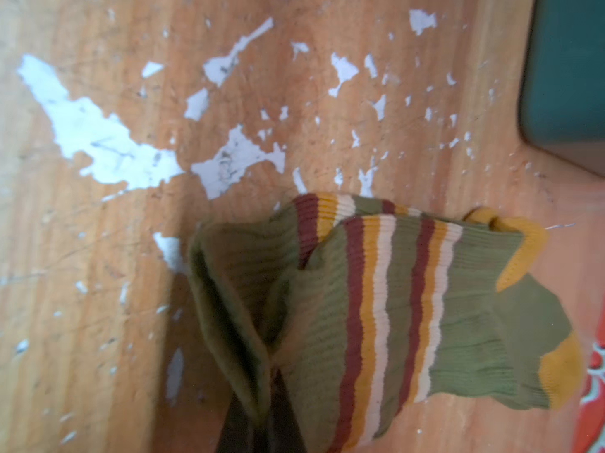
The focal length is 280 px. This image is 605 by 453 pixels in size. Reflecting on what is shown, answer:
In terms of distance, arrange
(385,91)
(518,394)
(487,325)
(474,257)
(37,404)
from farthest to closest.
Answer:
(518,394) > (487,325) > (474,257) > (385,91) > (37,404)

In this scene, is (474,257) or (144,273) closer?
(144,273)

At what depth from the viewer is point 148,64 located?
6.6 cm

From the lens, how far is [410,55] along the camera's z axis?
0.131 metres

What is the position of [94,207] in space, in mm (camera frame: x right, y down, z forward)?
(-52, -4, 62)

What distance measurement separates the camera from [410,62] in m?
0.131

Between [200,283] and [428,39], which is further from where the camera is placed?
[428,39]

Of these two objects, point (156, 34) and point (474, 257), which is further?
point (474, 257)

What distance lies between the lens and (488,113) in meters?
0.180

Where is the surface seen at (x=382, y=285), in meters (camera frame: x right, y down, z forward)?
(0.034, 0.024, 0.129)

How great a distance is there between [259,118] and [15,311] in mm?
80

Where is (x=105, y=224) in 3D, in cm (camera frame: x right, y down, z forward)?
(-5.0, 0.0, 6.4)

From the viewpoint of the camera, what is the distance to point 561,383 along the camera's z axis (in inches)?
9.78

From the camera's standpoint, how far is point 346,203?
112mm

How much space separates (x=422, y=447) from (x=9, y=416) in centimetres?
20.9

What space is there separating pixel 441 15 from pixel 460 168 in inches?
2.83

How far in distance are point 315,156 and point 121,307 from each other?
78mm

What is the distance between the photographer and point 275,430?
0.067 meters

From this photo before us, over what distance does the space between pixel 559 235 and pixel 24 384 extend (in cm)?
37.9

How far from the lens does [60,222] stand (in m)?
0.058

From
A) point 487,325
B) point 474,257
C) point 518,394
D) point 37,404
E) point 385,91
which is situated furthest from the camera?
point 518,394

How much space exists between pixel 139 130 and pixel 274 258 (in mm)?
55

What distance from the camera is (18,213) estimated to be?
53mm
